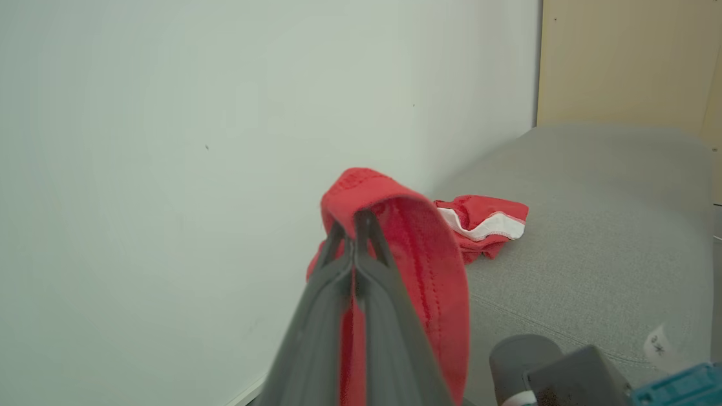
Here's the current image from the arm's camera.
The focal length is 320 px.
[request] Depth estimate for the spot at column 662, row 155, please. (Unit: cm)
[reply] 83.8cm
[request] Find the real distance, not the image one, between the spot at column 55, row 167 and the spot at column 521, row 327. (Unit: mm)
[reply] 687mm
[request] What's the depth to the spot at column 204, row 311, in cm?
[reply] 58.1cm
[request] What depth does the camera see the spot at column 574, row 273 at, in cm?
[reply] 48.8cm
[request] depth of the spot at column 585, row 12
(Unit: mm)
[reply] 1095mm
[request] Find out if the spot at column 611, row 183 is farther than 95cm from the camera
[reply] nope
